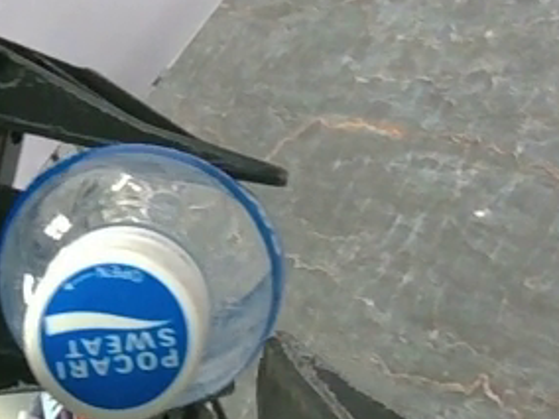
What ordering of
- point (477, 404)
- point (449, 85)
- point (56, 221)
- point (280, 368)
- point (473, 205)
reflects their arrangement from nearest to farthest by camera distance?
1. point (280, 368)
2. point (56, 221)
3. point (477, 404)
4. point (473, 205)
5. point (449, 85)

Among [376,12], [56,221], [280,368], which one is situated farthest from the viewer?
[376,12]

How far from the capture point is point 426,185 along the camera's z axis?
43.1 centimetres

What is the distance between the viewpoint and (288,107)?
1.805 ft

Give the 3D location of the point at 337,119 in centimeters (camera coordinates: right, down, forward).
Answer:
(3.1, -5.1, 50.6)

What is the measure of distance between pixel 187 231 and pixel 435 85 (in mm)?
314

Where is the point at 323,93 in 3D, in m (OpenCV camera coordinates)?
(0.024, -0.069, 0.530)

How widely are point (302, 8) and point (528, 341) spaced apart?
32.2 cm

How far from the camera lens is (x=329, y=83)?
53.1cm

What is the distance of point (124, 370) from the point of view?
134mm

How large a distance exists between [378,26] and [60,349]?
0.421 meters

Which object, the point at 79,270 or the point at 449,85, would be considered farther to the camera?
the point at 449,85

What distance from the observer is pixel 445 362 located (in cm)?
36.9

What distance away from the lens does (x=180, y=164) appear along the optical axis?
180 millimetres

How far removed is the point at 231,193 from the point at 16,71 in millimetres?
64

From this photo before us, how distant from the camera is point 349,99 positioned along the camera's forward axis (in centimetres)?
50.8

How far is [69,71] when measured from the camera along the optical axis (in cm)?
24.6

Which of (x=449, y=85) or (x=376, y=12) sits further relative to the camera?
(x=376, y=12)

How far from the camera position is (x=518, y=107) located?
415 millimetres

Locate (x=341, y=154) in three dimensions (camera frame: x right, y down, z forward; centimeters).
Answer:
(3.2, -3.0, 48.7)

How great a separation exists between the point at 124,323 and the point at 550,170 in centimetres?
28.7

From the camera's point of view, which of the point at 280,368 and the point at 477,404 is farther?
the point at 477,404

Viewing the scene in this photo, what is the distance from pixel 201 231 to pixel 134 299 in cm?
4.0
